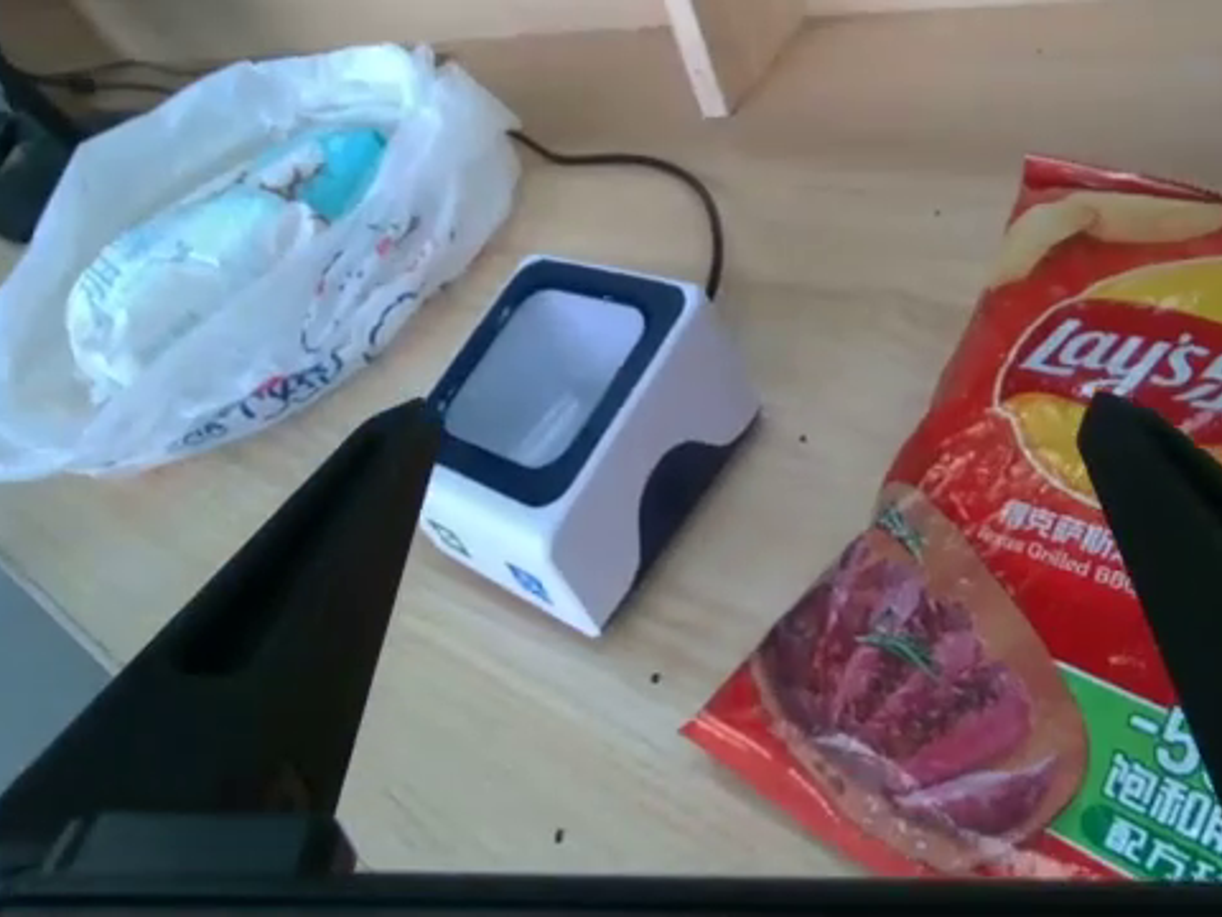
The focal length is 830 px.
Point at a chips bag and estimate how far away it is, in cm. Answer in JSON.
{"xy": [945, 711], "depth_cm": 19.2}
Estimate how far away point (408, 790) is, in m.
0.28
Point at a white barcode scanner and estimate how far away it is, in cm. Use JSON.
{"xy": [594, 396], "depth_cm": 28.0}
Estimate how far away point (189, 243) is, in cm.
45.5
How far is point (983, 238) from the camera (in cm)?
34.7
